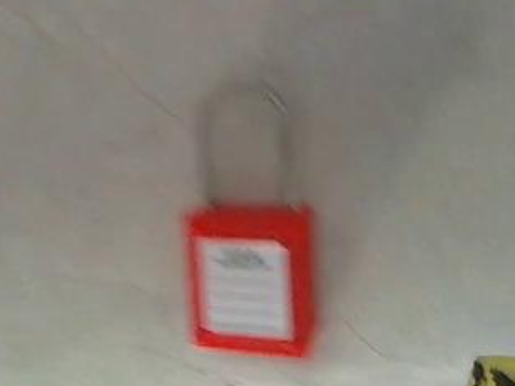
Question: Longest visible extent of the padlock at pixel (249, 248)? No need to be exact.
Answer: ~0.09 metres

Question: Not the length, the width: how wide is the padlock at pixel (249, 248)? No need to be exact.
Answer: ~0.04 metres

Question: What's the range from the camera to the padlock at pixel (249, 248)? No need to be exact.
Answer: ~0.20 metres

